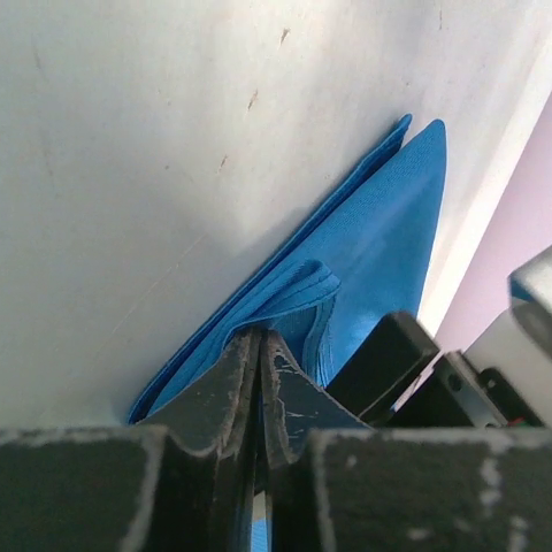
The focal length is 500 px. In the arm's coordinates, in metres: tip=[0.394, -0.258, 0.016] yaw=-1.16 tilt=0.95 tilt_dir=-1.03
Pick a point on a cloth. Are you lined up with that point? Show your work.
Cloth: pixel (321, 276)
Spot straight below the gripper: (239, 327)
Offset right in the picture ≈ 0.025 m
Offset up in the picture ≈ 0.010 m
Picture right, in the arm's axes = (cos(yaw), sin(yaw)) = (cos(-1.16), sin(-1.16)) = (0.399, -0.917)
Picture up, in the arm's axes = (-sin(yaw), cos(yaw)) = (0.917, 0.399)
Move = offset right * picture right + offset up * picture up = 0.025 * (0.399, -0.917) + 0.010 * (0.917, 0.399) = (0.019, -0.019) m
Goal = tip + move = (0.394, -0.258) + (0.019, -0.019) = (0.413, -0.277) m
Length of the move = sqrt(0.019^2 + (-0.019)^2) = 0.027 m
Lined up (within 0.02 m)? 0.027 >= 0.02, so no
